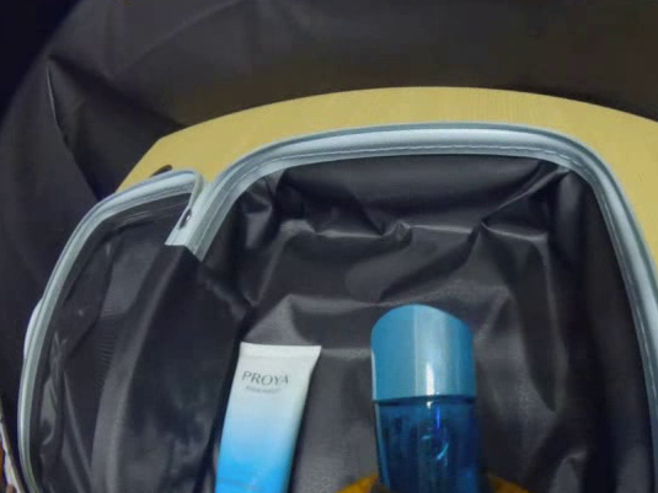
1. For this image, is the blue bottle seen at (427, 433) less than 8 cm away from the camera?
No
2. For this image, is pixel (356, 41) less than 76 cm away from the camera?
Yes
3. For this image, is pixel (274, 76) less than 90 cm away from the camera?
Yes
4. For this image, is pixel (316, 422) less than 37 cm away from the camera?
Yes
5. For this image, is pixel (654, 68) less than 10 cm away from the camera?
No
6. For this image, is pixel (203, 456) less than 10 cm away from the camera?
No
